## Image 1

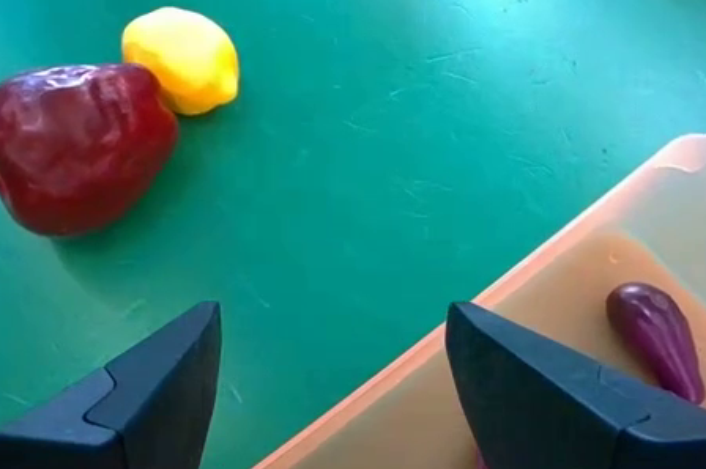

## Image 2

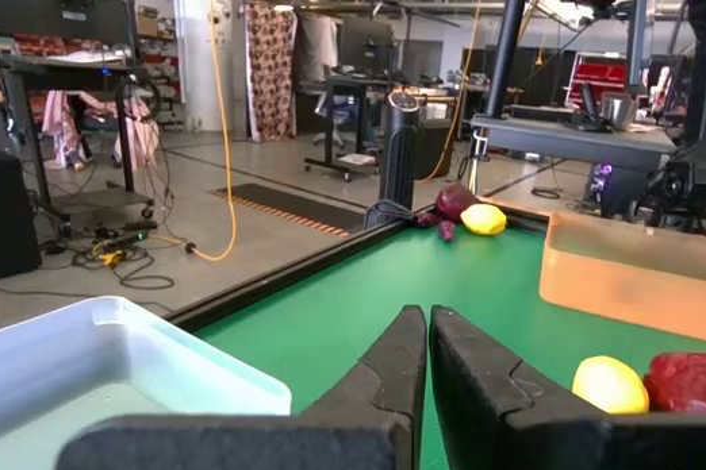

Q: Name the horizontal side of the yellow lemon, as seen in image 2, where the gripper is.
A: left
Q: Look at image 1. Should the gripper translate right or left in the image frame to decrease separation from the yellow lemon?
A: left
